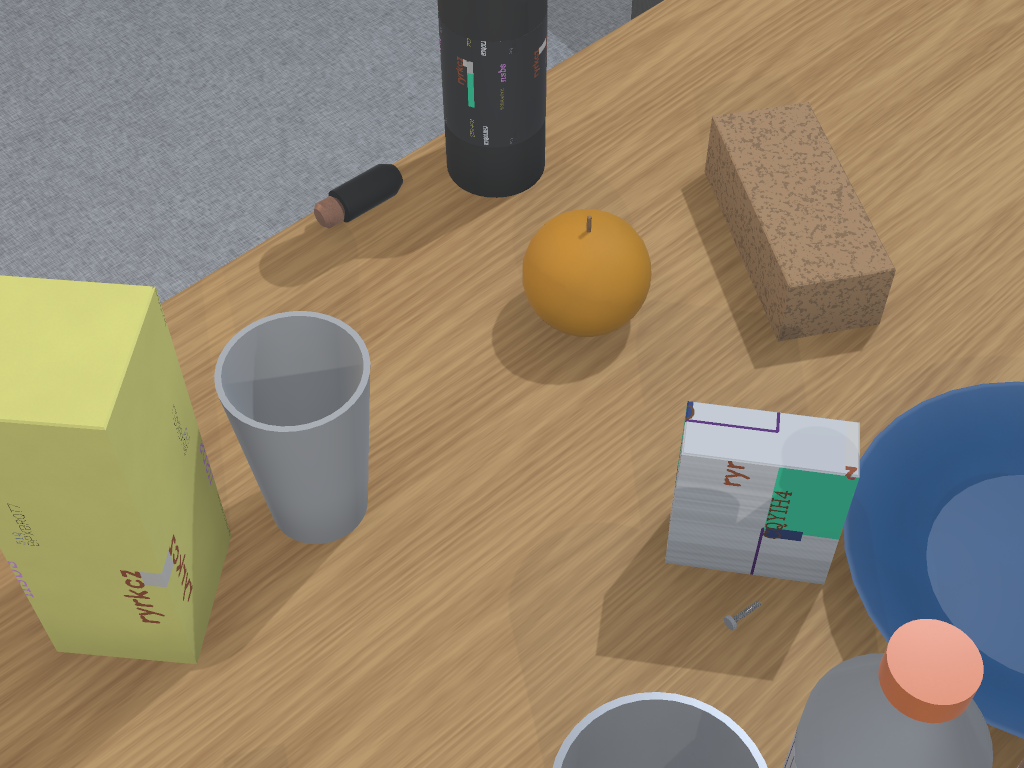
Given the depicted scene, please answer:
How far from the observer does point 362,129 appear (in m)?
2.122

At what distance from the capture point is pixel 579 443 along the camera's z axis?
728 mm

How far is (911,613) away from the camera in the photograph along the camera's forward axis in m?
0.652

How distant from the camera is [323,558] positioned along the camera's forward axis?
68.6 cm

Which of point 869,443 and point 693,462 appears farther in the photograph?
point 869,443

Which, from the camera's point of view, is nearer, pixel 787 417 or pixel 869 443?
pixel 787 417

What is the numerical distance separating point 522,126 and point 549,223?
0.083 m

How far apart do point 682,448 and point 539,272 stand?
0.161m

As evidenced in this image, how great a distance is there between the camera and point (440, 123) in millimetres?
2129

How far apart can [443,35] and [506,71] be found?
0.130 feet

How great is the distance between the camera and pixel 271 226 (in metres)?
1.996

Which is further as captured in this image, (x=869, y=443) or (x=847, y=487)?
(x=869, y=443)

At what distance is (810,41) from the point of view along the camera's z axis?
3.052 ft

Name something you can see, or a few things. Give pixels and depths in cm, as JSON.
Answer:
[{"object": "box", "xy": [104, 472], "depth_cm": 53.0}, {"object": "bolt", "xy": [736, 618], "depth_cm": 65.8}]

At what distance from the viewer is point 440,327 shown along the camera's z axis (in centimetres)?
77.8

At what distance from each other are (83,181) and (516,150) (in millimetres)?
1400

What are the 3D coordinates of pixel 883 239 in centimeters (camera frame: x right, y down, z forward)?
(21.6, -8.4, 81.7)

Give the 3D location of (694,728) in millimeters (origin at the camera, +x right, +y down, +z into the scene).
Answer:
(70, 132, 537)
